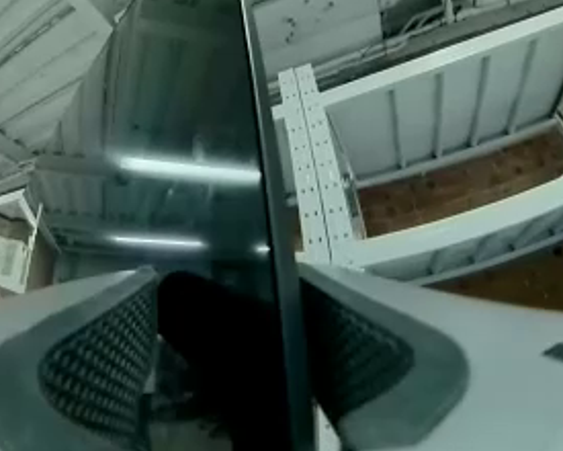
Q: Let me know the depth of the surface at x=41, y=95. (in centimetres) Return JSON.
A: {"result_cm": 180}
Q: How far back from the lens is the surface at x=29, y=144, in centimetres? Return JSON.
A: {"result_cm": 238}
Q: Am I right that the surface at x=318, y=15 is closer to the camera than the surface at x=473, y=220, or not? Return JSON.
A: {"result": false}
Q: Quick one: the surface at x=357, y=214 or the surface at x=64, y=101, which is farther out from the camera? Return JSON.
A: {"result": "surface at x=64, y=101"}
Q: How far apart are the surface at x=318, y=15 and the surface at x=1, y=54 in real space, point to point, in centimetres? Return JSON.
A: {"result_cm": 215}
